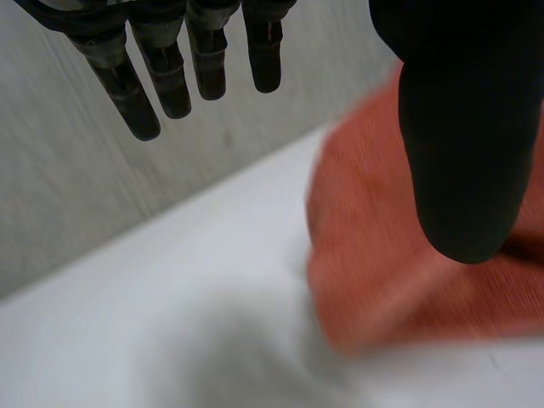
- Let me know the depth of the point at x=52, y=385.
A) 37 mm
B) 145 mm
C) 73 mm
D) 286 mm
- D
- Let me know the depth of the point at x=170, y=136.
A) 621 mm
B) 951 mm
- A
- What's the distance from my viewpoint to the point at x=212, y=234?
A) 1082 mm
B) 1671 mm
C) 453 mm
D) 700 mm
- C
- Distance from camera to the point at x=25, y=246: does it exceed 200 mm?
A) No
B) Yes
- B
- Can you tell how far the point at x=286, y=74 is from the camera?
A) 2827 mm
B) 1824 mm
C) 1176 mm
D) 759 mm
- D
- how far away is the point at x=126, y=325 from the camera in this shot
A) 327 mm
B) 490 mm
C) 1099 mm
D) 734 mm
- A
